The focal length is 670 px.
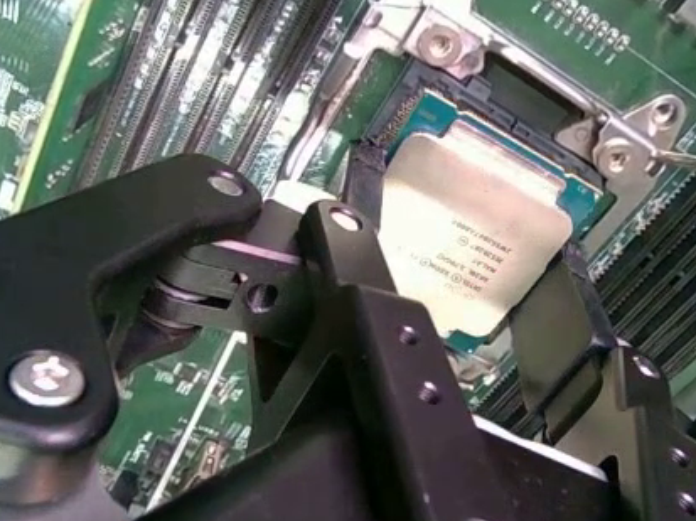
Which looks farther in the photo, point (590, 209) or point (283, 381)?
point (590, 209)

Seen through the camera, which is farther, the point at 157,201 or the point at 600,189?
the point at 600,189

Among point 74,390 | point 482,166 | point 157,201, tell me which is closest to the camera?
point 74,390

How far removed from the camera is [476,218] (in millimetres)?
143

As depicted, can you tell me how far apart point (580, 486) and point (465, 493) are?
2.8cm

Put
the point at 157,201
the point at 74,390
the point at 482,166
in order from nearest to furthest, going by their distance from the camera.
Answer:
the point at 74,390
the point at 157,201
the point at 482,166

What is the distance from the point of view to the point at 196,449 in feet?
0.678

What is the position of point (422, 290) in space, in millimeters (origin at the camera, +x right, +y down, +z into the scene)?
(17, 7, 153)

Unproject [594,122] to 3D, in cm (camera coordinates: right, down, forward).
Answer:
(5.3, -3.0, 13.9)

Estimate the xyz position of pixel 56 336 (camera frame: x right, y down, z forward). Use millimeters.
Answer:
(-29, 8, 68)

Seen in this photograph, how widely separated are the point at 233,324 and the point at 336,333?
0.026 metres

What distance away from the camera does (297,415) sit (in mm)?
94

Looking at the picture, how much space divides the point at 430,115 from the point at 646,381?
0.067m

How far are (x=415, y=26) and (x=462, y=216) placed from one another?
40 millimetres

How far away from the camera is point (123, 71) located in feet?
0.466

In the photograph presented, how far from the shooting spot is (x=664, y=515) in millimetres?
78

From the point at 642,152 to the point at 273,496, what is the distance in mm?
114

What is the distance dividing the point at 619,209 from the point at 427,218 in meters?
0.047

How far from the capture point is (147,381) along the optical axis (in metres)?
0.194

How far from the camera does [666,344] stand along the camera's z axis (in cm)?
17.1

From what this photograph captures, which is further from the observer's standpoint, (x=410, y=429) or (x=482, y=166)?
(x=482, y=166)

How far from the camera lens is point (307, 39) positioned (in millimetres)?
137

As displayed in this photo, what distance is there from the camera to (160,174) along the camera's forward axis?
0.103m
